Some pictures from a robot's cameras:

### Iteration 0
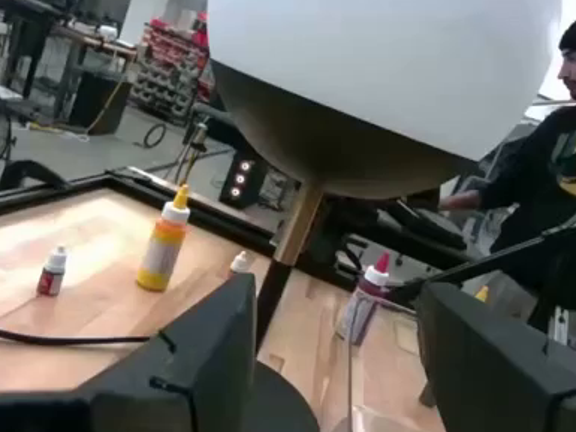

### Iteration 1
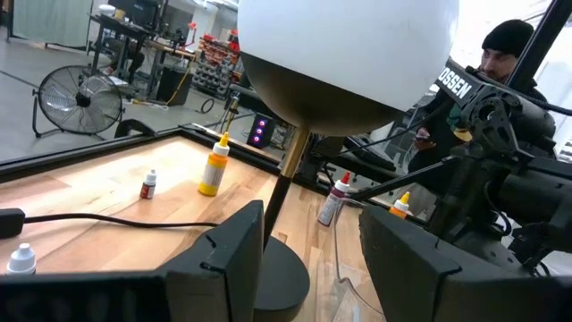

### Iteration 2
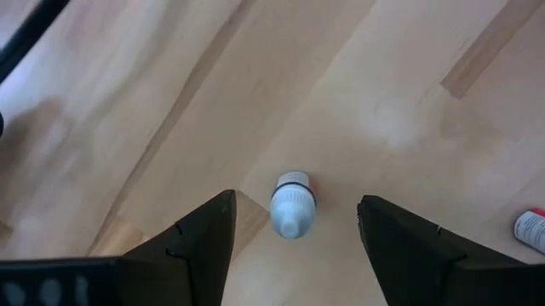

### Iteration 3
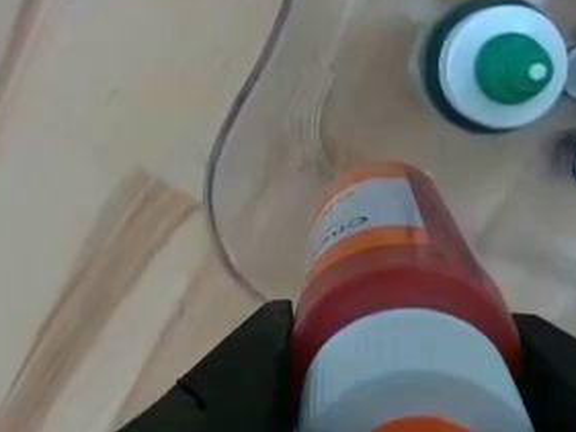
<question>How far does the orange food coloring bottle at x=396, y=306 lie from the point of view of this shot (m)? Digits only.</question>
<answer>0.09</answer>
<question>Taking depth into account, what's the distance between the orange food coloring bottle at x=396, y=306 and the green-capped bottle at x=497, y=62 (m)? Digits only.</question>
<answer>0.08</answer>
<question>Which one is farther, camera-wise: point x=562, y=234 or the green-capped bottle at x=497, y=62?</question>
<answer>point x=562, y=234</answer>
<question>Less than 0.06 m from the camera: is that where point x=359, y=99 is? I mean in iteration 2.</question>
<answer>No</answer>
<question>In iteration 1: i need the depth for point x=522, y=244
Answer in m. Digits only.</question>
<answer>0.27</answer>
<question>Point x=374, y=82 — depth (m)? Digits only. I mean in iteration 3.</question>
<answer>0.24</answer>
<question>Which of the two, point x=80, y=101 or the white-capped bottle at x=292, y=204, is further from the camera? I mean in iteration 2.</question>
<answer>point x=80, y=101</answer>
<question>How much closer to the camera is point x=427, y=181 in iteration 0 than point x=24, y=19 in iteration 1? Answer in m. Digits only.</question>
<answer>3.42</answer>
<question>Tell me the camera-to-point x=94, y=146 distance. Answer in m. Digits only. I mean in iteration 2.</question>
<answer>0.14</answer>
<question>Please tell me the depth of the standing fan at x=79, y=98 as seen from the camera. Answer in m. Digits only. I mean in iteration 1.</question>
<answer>2.06</answer>
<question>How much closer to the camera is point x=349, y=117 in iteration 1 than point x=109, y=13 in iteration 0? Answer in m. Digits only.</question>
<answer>4.24</answer>
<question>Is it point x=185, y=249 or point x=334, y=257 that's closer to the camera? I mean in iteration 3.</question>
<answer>point x=334, y=257</answer>
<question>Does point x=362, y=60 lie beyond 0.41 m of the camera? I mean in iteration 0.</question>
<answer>No</answer>
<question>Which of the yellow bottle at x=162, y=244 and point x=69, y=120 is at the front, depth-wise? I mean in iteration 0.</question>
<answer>yellow bottle at x=162, y=244</answer>
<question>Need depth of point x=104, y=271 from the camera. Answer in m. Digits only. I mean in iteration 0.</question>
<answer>0.58</answer>
